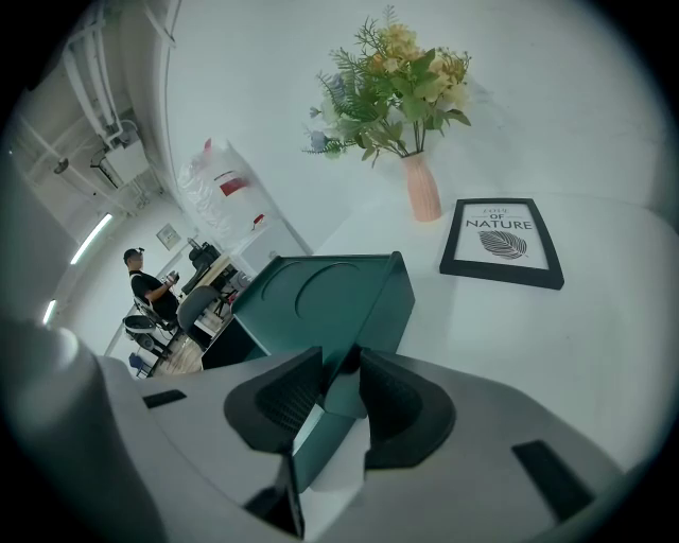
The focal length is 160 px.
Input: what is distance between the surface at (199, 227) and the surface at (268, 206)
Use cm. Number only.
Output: 344.6
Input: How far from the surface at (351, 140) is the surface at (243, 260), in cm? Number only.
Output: 65.2
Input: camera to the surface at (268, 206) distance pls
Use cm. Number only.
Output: 76.3
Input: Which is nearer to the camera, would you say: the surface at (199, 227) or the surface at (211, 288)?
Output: surface at (211, 288)
